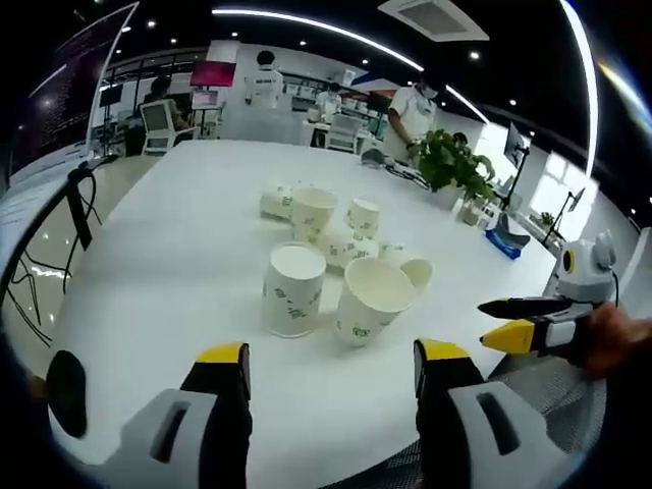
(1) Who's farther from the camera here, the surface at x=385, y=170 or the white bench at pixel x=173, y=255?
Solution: The surface at x=385, y=170.
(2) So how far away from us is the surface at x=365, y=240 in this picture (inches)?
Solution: 12.0 in.
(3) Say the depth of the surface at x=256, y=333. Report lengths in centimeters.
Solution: 20.9 cm.
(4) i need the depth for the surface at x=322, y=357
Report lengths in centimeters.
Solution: 20.7 cm.
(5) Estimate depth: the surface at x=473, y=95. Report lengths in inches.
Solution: 134.5 in.
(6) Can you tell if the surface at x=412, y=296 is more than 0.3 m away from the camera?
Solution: No.
